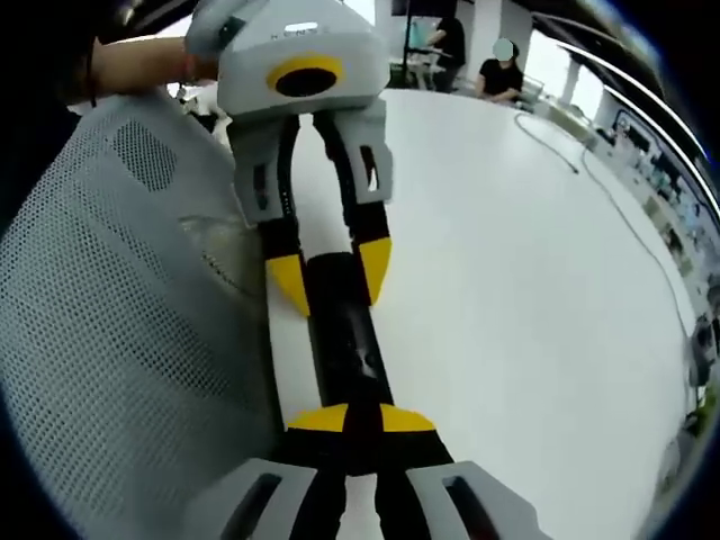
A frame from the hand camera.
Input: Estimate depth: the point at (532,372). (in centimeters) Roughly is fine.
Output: 14 cm
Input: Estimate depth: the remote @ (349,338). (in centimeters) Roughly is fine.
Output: 14 cm
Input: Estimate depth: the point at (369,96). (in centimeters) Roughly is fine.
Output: 8 cm
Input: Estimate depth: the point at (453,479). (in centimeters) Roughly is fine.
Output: 5 cm
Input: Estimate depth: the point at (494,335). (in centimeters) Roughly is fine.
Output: 16 cm
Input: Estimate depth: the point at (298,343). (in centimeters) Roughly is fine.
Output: 16 cm
